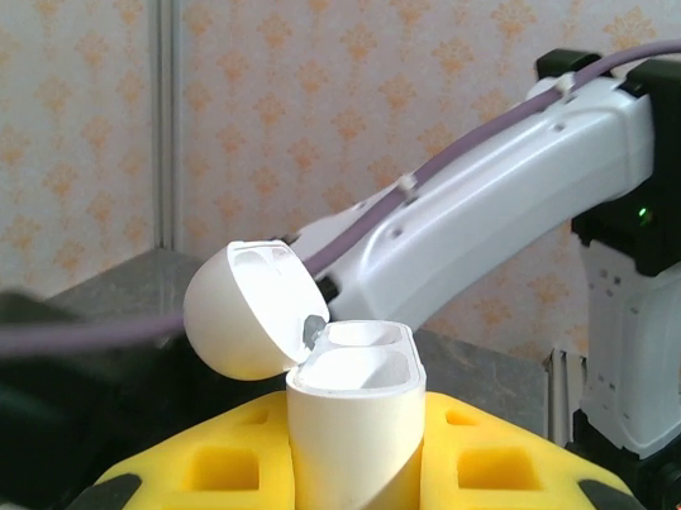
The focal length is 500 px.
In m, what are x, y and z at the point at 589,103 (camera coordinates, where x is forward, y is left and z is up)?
(0.230, -0.118, 0.072)

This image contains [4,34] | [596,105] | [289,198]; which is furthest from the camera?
[289,198]

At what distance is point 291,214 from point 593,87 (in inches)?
26.18

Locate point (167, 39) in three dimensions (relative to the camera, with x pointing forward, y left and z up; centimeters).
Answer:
(82.0, 28.8, 35.9)

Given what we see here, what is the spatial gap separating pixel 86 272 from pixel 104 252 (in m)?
0.04

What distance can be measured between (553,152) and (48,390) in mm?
224

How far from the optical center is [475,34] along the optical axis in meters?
0.67

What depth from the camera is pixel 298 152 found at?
32.52 inches

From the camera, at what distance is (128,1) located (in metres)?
0.76

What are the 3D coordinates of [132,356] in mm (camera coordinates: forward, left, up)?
(211, 87, -42)

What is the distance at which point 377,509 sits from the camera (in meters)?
0.07

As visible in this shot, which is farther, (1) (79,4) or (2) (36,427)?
(1) (79,4)

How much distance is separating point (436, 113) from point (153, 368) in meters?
0.61

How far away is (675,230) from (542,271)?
501mm

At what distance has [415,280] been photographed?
0.21 meters

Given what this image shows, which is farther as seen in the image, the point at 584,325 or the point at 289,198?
the point at 289,198

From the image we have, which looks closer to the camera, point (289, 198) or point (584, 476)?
point (584, 476)

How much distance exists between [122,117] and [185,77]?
128mm

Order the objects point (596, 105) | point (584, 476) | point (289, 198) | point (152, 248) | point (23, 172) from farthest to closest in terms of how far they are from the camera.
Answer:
point (152, 248) → point (289, 198) → point (23, 172) → point (596, 105) → point (584, 476)

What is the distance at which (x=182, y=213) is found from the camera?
960 mm

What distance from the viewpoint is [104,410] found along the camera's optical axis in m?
0.19

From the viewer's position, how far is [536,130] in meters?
0.23

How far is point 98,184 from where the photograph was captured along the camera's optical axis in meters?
0.81
